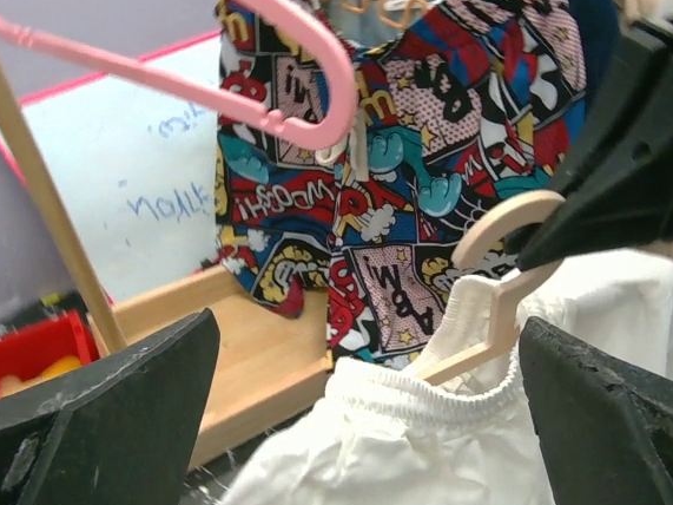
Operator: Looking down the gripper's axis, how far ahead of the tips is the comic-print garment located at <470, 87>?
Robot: 33.7 cm
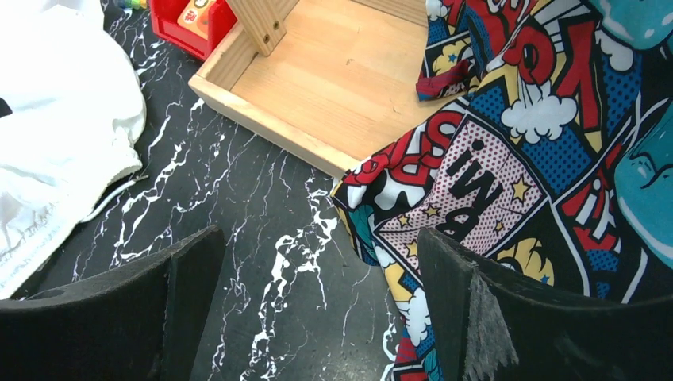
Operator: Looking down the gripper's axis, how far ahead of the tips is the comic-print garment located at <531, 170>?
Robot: 7.9 cm
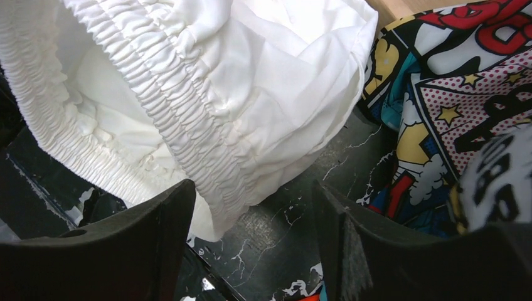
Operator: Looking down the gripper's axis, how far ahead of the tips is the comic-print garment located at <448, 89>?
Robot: 9.7 cm
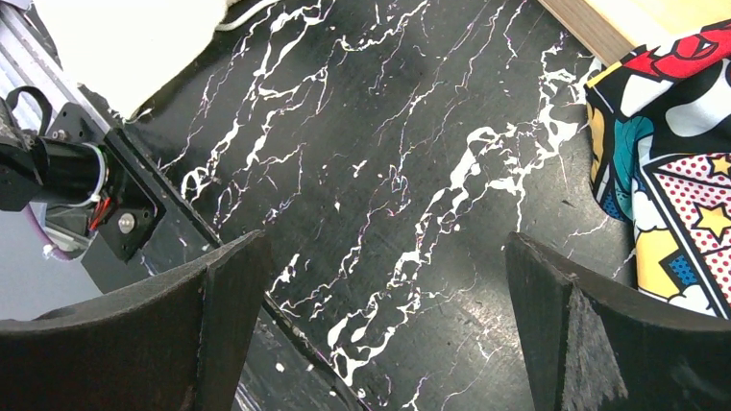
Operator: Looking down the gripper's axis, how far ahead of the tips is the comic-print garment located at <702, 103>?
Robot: 8.3 cm
